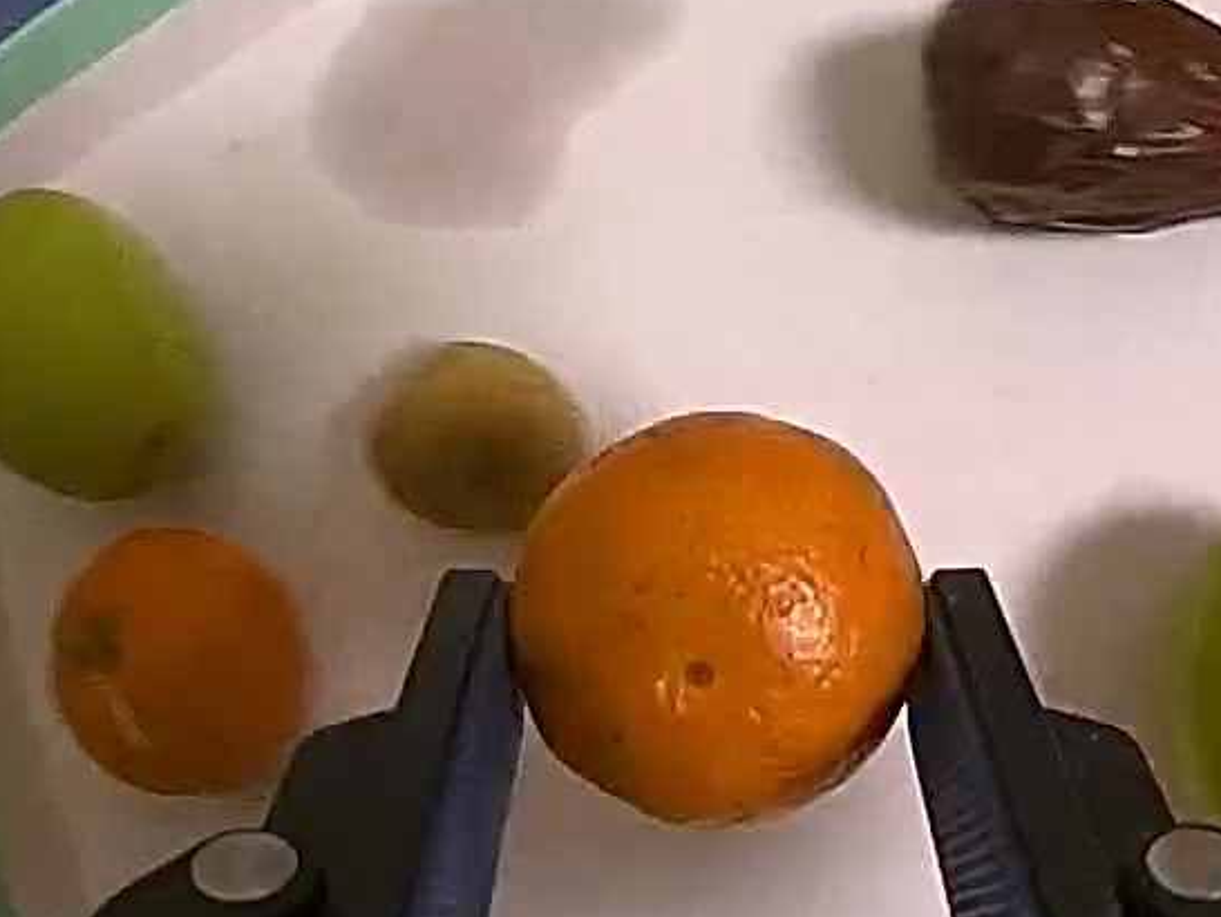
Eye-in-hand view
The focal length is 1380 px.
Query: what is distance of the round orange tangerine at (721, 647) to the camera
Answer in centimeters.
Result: Maybe 10.1cm.
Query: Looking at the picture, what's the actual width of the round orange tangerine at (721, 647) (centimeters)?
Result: Close to 3.3cm.
